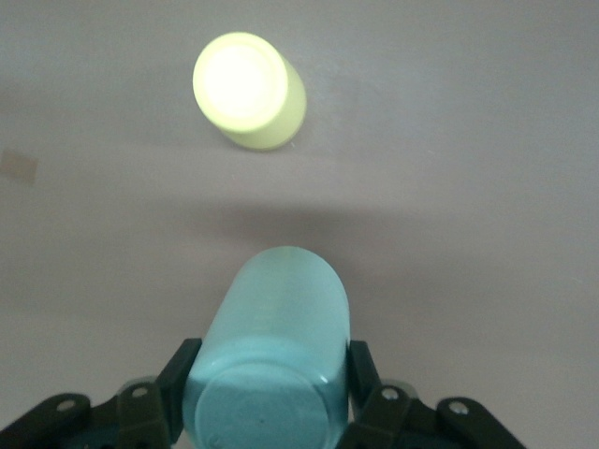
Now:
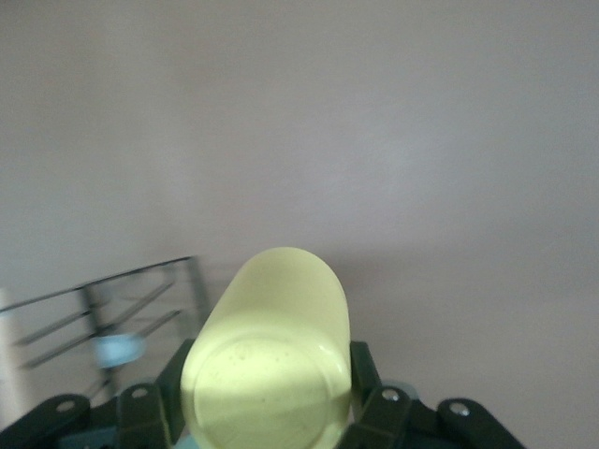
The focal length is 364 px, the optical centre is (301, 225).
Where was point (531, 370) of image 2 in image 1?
[224, 280]
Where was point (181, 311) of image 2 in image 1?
out of view
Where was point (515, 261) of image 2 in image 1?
[238, 153]
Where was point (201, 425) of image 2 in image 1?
moved
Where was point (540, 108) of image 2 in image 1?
out of view
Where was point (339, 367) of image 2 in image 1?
moved
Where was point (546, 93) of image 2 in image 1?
out of view
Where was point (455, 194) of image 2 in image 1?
[190, 48]
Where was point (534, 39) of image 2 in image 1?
out of view
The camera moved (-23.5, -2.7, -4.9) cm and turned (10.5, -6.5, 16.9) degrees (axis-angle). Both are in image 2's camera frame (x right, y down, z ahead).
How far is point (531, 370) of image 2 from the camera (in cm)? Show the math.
Match in image 1: (224, 280)
Lens distortion: small
With the camera's turn undone = (224, 280) rotated by (-10.5, 6.5, -16.9) degrees = (293, 364)
Parallax in x = 293 - 531 = -238 px
Pixels from centre = 293 - 301 = -8 px
Depth = (focal length * move right - pixels from centre * move ahead) / parallax = (364 * (-23.5) - (-8) * (-4.9)) / (-238) = (-8554 - 39.2) / (-238) = -8593.2 / (-238) = 36.1 cm
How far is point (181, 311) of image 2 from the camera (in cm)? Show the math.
Match in image 1: out of view, so can't triangulate
Depth by eye: about 39.1 cm
